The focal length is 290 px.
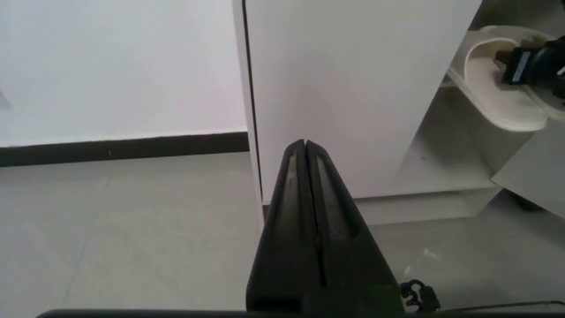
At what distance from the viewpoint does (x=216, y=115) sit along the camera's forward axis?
54.7cm

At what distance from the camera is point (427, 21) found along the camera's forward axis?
239 millimetres

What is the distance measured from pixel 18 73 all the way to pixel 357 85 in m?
0.530

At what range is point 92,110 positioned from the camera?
519 mm

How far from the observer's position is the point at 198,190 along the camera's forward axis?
56.5cm

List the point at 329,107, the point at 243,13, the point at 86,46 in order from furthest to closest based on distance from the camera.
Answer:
the point at 86,46, the point at 329,107, the point at 243,13

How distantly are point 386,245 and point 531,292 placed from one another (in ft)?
0.794

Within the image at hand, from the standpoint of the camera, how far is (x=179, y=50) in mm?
452

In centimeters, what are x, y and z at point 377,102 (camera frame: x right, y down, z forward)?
(10.2, -6.3, 29.9)

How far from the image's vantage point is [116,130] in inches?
21.76

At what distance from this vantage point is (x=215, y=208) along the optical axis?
54.3cm

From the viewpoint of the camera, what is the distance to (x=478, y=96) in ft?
0.945

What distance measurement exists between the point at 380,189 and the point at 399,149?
0.089m

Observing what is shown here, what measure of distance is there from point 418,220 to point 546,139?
240mm

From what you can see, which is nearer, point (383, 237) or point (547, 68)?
point (547, 68)

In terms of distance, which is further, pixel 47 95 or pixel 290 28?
pixel 47 95

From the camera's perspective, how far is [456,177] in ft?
1.501

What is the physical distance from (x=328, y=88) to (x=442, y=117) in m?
0.354

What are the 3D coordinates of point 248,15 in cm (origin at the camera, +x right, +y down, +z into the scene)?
(-2.4, -11.4, 22.1)

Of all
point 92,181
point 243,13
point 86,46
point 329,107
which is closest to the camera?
point 243,13

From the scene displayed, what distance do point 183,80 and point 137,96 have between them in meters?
0.091

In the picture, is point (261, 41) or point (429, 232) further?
point (429, 232)

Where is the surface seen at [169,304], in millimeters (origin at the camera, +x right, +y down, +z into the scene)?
(-173, 222, 447)
